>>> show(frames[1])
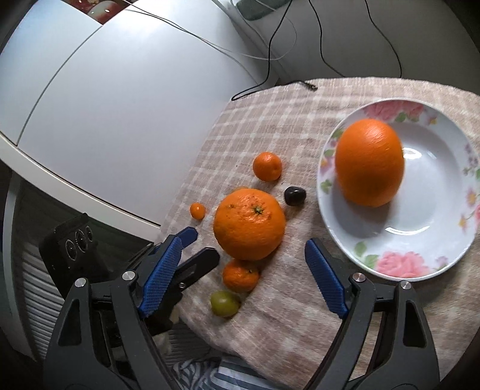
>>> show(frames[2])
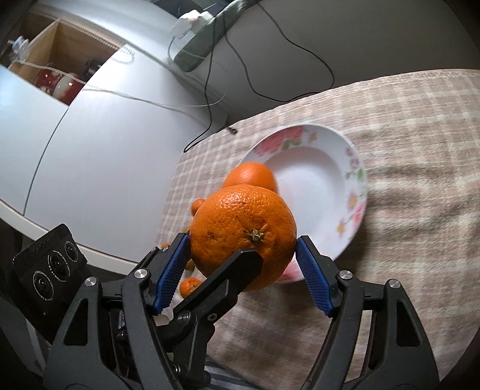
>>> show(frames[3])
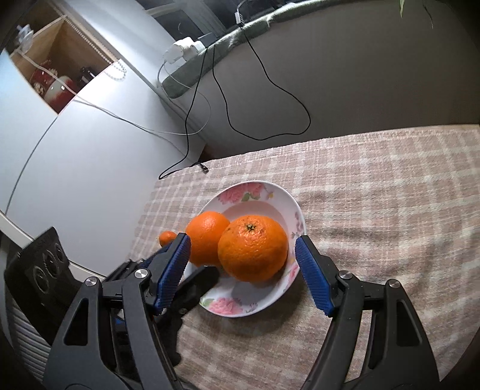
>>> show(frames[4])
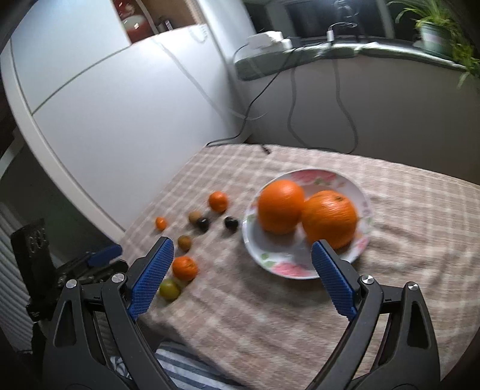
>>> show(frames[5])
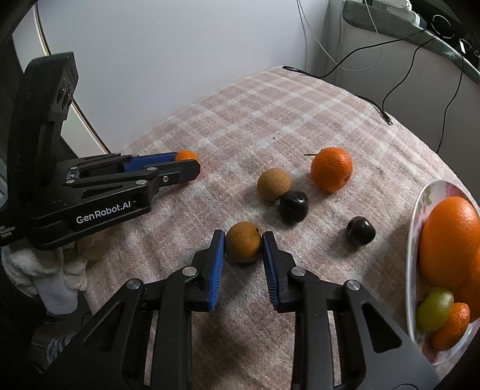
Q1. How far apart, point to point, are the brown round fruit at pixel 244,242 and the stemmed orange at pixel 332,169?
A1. About 8.7 centimeters, straight-line.

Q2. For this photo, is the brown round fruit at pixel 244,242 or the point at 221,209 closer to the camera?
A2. The brown round fruit at pixel 244,242 is in front.

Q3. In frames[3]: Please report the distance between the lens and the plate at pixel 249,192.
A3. The plate at pixel 249,192 sits about 25.9 centimeters away.

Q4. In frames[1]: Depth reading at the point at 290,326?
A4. Somewhere near 13.9 centimeters.

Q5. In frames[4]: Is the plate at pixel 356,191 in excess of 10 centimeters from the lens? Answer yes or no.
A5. yes

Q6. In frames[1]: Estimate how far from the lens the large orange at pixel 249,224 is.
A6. Close to 16.4 centimeters.

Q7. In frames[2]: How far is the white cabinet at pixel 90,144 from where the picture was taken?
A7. Looks like 35.9 centimeters.

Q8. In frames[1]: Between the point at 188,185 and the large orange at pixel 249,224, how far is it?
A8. Approximately 23.6 centimeters.

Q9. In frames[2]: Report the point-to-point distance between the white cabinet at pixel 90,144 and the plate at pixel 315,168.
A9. My estimate is 51.8 centimeters.

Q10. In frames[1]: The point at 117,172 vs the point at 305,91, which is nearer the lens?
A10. The point at 305,91, it seems.

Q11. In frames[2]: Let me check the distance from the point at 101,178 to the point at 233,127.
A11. That's roughly 36.4 centimeters.

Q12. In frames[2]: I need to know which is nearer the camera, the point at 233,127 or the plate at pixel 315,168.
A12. The plate at pixel 315,168 is closest.

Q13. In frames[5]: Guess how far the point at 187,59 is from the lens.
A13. Somewhere near 22.3 centimeters.

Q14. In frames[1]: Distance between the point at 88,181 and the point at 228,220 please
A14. About 31.2 centimeters, straight-line.

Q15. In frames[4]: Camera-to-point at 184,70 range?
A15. 47.2 centimeters or so.

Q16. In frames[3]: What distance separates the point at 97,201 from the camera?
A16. It's 40.2 centimeters away.

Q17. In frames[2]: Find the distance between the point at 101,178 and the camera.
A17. The point at 101,178 sits about 38.2 centimeters away.

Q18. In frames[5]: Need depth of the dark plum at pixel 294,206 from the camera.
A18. Estimated at 12.9 centimeters.

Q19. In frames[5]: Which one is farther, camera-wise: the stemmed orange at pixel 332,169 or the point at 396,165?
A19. I'd go with the point at 396,165.

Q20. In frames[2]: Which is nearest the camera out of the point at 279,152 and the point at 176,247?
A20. The point at 176,247 is closer.

